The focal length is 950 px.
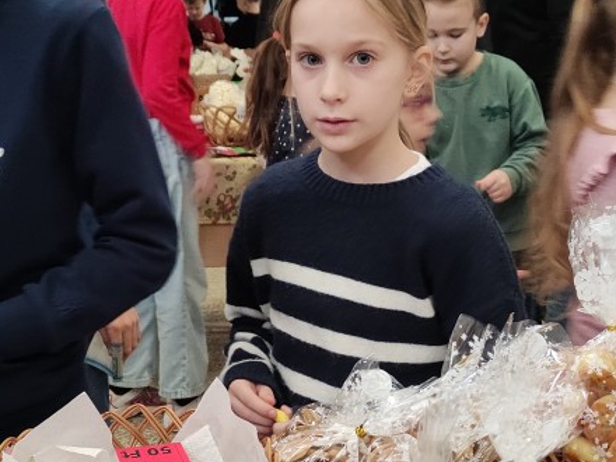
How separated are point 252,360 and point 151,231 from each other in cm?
35

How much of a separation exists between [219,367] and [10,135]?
307 cm

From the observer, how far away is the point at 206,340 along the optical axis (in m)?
4.15

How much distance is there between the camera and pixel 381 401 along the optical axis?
1.08 m

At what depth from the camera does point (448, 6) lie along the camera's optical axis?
9.27 ft

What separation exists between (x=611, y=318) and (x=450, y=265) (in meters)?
0.32

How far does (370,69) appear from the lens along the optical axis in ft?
4.51

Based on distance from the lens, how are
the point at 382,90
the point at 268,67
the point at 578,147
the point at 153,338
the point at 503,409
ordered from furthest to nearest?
the point at 153,338 → the point at 268,67 → the point at 578,147 → the point at 382,90 → the point at 503,409

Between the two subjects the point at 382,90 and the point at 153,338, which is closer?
the point at 382,90

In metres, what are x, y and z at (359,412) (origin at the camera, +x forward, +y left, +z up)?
(1.08, -0.06, -0.21)

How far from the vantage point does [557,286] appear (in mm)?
2162

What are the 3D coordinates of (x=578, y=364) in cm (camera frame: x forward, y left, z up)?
(100, -28, -14)

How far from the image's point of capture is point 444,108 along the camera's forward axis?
2.90m

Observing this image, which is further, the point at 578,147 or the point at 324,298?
the point at 578,147

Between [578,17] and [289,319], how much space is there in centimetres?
125

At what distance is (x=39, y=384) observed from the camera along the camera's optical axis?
135 cm

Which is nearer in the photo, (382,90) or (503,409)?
(503,409)

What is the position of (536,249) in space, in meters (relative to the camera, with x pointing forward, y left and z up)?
(2.38, -0.57, -0.05)

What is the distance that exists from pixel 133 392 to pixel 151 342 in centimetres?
26

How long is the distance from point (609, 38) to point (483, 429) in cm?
154

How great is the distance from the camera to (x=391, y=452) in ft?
3.32

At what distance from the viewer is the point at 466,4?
2.84 m

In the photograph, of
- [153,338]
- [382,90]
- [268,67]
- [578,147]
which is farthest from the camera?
[153,338]
